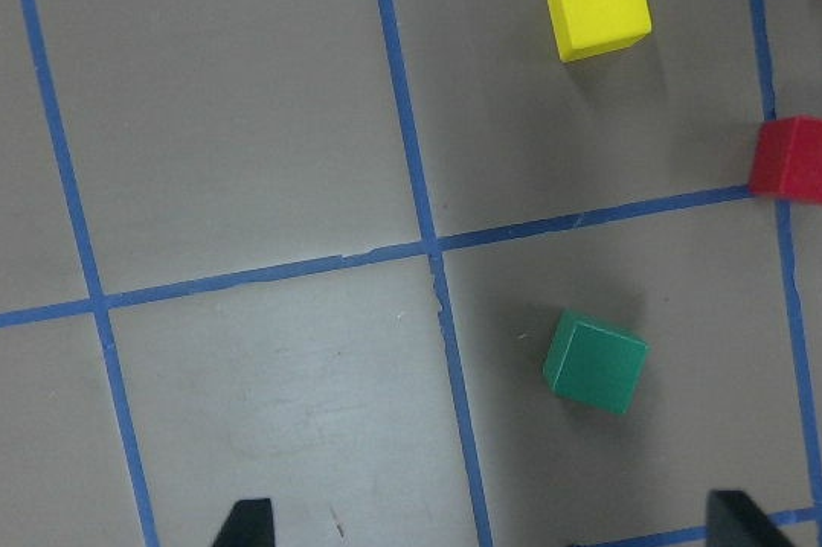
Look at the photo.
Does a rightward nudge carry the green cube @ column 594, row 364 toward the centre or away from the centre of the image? away from the centre
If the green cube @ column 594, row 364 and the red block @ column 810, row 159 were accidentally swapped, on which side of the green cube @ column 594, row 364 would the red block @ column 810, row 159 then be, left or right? left
